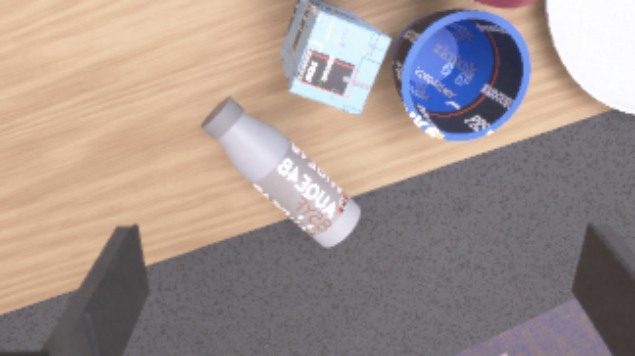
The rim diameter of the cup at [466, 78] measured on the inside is 0.072m.
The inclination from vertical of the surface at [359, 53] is 90 degrees.
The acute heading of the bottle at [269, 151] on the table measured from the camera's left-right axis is 47 degrees.
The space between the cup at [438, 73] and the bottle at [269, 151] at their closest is 0.082m.
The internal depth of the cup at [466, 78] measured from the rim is 0.076m.
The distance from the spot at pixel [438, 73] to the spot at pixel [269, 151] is 0.140m.
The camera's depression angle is 65 degrees.
